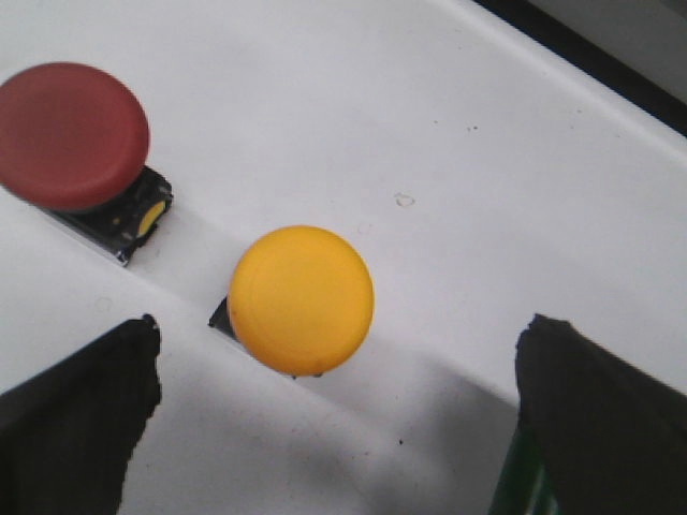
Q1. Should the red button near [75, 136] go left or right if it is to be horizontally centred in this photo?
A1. right

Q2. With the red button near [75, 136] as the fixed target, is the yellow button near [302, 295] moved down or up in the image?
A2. up

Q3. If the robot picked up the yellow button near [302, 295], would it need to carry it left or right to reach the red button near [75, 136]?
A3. left

